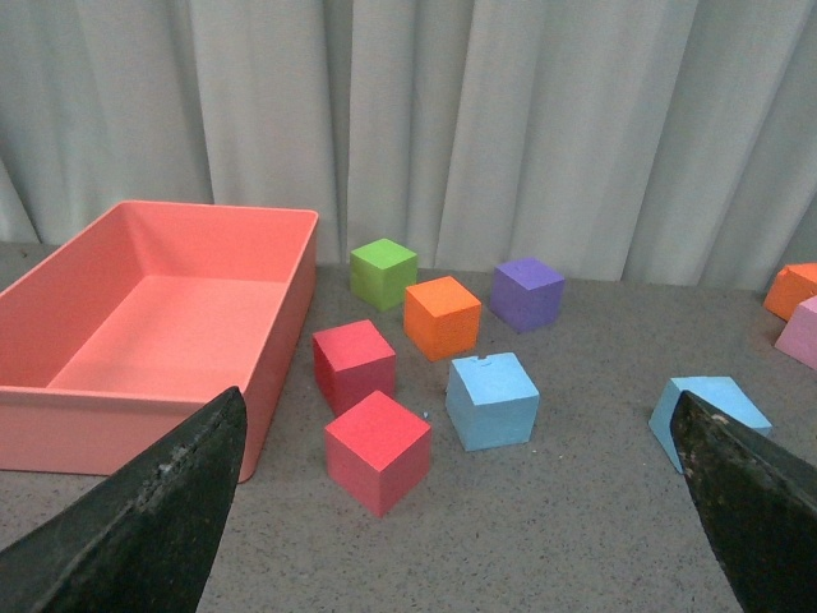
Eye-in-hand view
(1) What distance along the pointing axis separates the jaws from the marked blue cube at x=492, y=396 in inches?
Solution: 10.0 inches along the approach axis.
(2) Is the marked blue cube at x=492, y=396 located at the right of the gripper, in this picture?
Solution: Yes
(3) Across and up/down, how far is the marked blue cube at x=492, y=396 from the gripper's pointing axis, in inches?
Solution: The gripper should go 2.4 inches right and 8.0 inches down.
